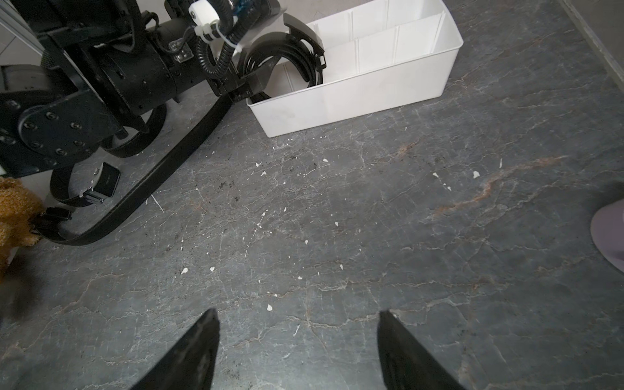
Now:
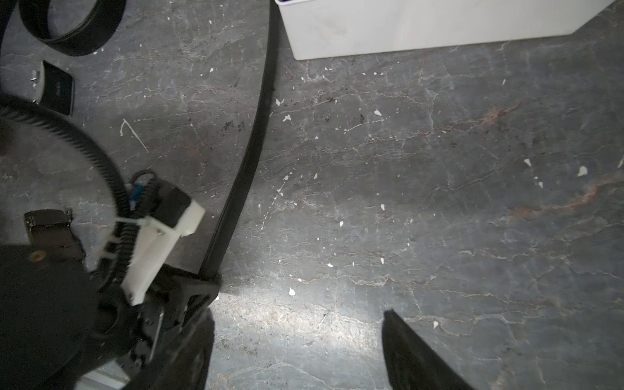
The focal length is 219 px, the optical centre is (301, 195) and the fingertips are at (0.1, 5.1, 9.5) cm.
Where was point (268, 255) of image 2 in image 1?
[249, 277]
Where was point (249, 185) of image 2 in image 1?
[236, 224]
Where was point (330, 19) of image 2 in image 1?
[283, 110]
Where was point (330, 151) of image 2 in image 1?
[294, 190]
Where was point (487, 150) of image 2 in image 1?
[405, 172]
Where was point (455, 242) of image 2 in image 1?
[396, 242]
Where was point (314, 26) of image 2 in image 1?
[275, 115]
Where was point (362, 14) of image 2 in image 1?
[300, 103]
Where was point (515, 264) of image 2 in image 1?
[447, 251]
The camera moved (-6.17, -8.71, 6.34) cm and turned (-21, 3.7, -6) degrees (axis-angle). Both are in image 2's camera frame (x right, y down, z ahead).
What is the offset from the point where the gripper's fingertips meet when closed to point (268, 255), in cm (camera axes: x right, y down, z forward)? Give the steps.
In image 1: (249, 277)
Lens distortion: small
Without the rotation = (249, 277) rotated by (21, -3.7, 6) degrees = (233, 188)
Disparity in y = 188 − 255 = -67 px
Pixels from centre = 188 − 195 = -7 px
Depth = (focal length × move down − pixels from centre × move ahead) ÷ disparity = (219 × (-8.71) − (-7) × 6.34) ÷ (-67) = (-1907.49 − (-44.38)) ÷ (-67) = -1863.11 ÷ (-67) = 27.8 cm
Right of the camera ≈ -4.3 cm
Down from the camera ≈ 7.1 cm
Offset = (right, down, depth) − fingertips = (-4.3, 7.1, 27.8) − (0.1, 5.1, 9.5) = (-4.4, 2.0, 18.3) cm
Would the fingertips close on that exact spot? no
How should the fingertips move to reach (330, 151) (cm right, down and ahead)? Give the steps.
In image 1: (294, 190)
Lens distortion: small
Without the rotation = (294, 190) rotated by (21, -3.7, 6) degrees = (284, 103)
Disparity in y = 103 − 151 = -48 px
Pixels from centre = 103 − 195 = -92 px
Depth = (focal length × move down − pixels from centre × move ahead) ÷ disparity = (219 × (-8.71) − (-92) × 6.34) ÷ (-48) = (-1907.49 − (-583.28)) ÷ (-48) = -1324.21 ÷ (-48) = 27.6 cm
Right of the camera ≈ 3.6 cm
Down from the camera ≈ -5.2 cm
Offset = (right, down, depth) − fingertips = (3.6, -5.2, 27.6) − (0.1, 5.1, 9.5) = (3.5, -10.3, 18.1) cm
Would the fingertips close on that exact spot? no
